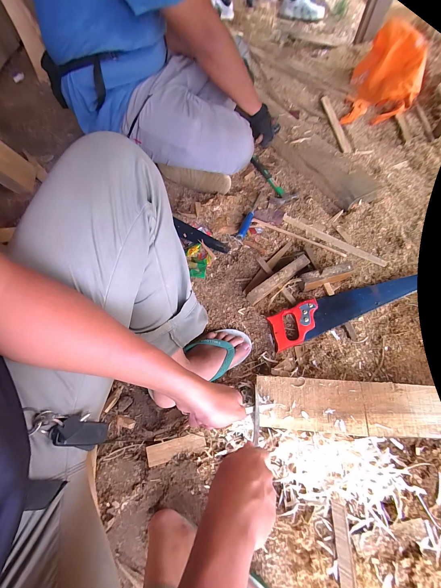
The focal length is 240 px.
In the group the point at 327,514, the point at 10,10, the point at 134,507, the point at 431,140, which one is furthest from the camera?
the point at 10,10

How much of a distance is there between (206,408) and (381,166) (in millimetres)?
990

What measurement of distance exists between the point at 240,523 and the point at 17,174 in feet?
3.96

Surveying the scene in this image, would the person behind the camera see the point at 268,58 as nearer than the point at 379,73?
No

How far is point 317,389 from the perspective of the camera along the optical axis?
47.7 cm

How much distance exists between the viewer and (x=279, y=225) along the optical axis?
28.55 inches

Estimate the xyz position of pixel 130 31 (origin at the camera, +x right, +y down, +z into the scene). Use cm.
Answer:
(-22.7, -65.8, 59.1)

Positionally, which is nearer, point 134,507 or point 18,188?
point 134,507

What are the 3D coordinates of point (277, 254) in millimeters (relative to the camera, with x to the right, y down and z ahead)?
(166, -115, 680)

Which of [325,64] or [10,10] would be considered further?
[10,10]

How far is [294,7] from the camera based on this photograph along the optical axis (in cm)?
114.5

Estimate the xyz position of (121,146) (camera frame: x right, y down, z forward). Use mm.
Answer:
(-126, -188, 300)

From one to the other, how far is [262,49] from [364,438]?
1.75 m

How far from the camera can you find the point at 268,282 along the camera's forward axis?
1.977 feet

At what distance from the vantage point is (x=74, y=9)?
583 millimetres

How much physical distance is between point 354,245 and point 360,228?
0.209 ft

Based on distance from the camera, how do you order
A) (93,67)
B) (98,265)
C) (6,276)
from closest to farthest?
(6,276) < (98,265) < (93,67)

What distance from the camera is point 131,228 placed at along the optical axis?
30.2 centimetres

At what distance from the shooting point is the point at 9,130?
1.22 metres

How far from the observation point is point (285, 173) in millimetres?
823

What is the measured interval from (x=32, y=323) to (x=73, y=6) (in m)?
0.83

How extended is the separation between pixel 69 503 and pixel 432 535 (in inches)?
22.82

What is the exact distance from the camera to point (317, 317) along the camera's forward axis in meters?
0.58
